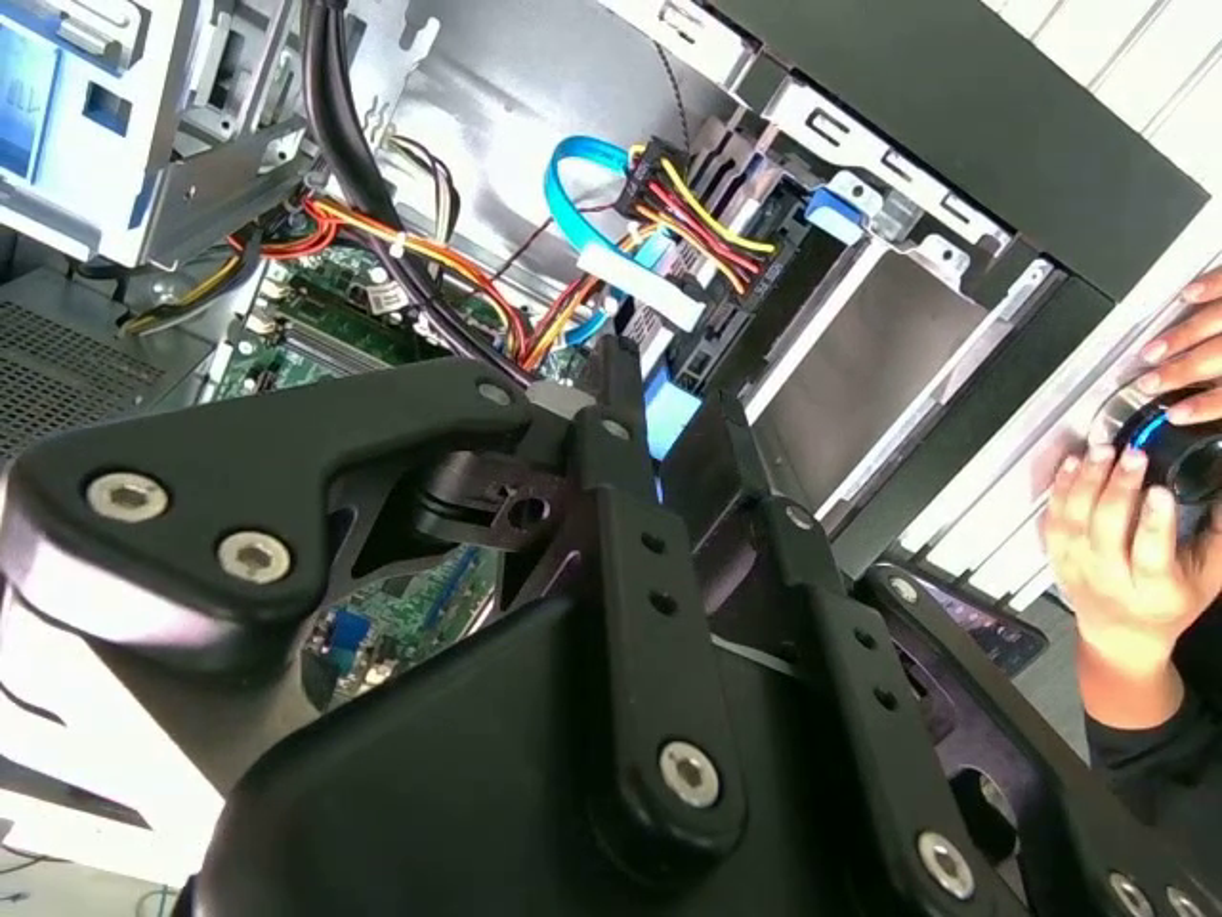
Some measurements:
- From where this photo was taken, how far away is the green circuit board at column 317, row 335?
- Depth: 352 mm.
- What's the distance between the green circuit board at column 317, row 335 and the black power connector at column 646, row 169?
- Close to 200 mm.
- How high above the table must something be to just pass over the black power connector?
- It reaches 151 mm.
